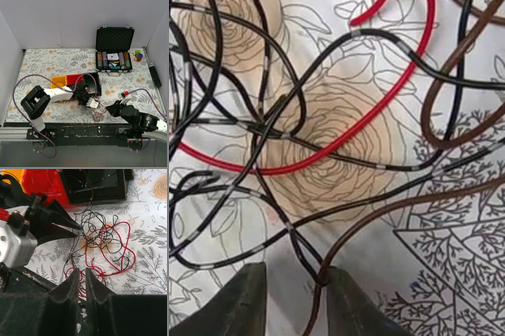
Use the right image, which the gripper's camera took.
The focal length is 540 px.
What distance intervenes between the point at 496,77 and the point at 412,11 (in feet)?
0.09

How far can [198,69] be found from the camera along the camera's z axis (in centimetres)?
14.7

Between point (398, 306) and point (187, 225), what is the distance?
0.07 metres

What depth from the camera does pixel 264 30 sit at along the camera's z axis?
0.468ft

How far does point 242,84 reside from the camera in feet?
0.48

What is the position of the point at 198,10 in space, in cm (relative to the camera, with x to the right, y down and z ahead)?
(-3.7, -4.2, 14.4)

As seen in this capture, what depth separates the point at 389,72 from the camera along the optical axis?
5.57 inches

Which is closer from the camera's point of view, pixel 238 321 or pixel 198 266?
pixel 238 321

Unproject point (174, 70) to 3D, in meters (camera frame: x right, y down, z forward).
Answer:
(-0.045, -0.027, 0.147)

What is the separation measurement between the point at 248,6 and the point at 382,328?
9.1 cm

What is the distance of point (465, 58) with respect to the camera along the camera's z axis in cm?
13.9

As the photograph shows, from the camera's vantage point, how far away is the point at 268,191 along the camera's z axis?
149 mm

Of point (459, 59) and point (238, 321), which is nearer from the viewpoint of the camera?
point (238, 321)

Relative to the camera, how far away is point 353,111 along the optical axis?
14.4 cm

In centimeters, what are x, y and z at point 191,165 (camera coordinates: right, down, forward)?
(-4.1, -0.1, 15.1)

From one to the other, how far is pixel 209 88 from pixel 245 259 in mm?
49

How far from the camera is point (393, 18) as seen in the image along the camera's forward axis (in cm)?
14.0

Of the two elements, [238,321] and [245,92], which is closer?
[238,321]

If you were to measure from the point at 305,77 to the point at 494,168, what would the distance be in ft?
0.18

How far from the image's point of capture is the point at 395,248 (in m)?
0.15

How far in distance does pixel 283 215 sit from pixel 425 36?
60 millimetres
